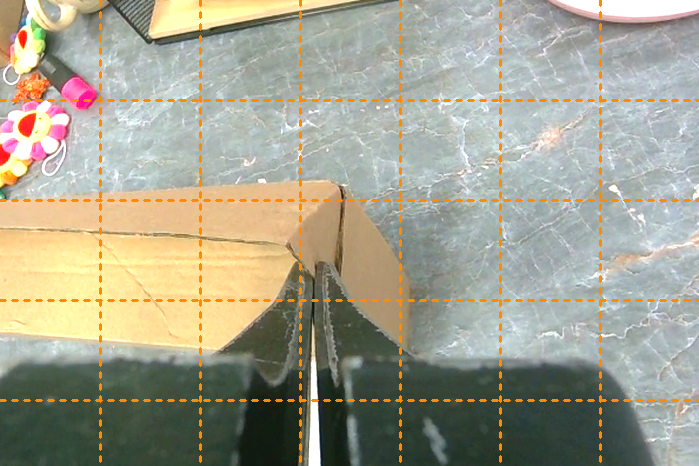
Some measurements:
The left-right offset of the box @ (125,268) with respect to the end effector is 8.0 cm to the left.
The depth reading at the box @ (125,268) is 19.2 cm.
